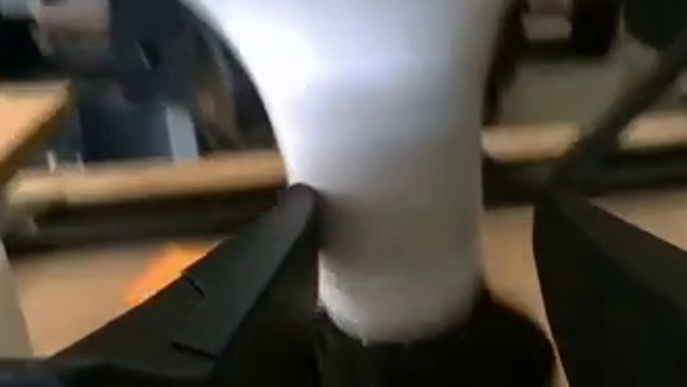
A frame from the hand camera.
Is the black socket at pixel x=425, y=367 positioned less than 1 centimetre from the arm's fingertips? no
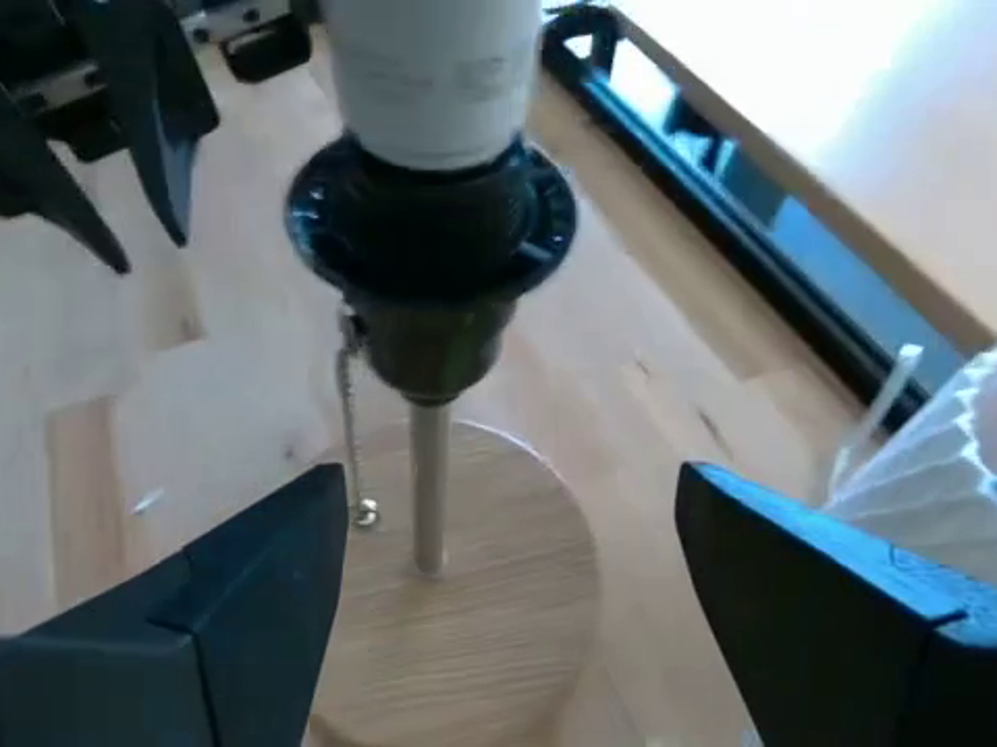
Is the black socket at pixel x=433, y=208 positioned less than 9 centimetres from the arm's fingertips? yes
